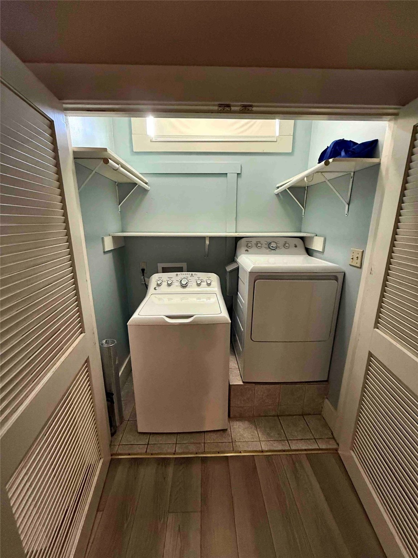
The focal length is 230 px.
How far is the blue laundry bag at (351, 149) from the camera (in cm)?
137.4
